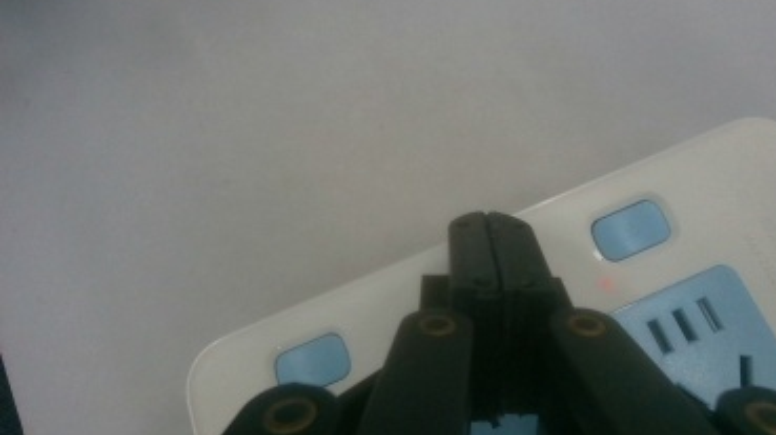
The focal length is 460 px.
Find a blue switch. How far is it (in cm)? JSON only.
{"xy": [634, 230], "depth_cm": 11.2}
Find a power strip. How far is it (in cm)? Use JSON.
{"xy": [709, 244], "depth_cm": 10.9}
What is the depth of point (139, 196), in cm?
15.7
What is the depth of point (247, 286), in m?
0.146
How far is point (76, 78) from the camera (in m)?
0.172
